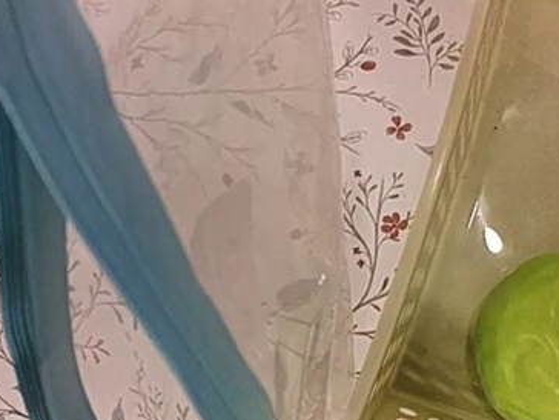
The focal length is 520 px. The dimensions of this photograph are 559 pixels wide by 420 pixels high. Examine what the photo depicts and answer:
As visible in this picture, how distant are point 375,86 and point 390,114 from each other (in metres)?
0.017

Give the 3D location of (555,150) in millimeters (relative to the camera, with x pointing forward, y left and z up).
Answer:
(237, -138, 30)

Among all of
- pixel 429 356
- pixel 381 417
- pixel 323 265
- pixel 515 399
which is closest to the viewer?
pixel 515 399

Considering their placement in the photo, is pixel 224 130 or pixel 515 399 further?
pixel 224 130

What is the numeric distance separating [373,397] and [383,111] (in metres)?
0.145

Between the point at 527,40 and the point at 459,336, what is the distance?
0.514 feet

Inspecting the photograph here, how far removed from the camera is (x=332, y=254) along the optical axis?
0.868 ft

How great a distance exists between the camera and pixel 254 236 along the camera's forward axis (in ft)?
0.888

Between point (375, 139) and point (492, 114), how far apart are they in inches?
2.44

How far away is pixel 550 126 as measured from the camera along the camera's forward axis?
0.239 m

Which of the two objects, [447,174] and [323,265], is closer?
[447,174]

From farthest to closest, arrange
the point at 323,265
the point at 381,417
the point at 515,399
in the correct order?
the point at 323,265, the point at 381,417, the point at 515,399

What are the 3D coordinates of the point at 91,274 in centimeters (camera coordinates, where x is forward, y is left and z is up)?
(30.3, 11.4, -3.9)

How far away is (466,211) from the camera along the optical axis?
0.810 feet

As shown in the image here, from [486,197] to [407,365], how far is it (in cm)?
9.1

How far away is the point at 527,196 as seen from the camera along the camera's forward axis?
23.9 cm

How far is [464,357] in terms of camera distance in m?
0.237

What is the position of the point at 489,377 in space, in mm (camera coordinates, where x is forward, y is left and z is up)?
(184, -81, -64)

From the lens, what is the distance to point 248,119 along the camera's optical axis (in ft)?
0.926

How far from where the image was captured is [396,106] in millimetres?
264

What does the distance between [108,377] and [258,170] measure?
0.152 meters

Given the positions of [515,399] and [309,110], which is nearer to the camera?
[515,399]

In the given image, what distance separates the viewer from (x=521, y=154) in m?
0.242
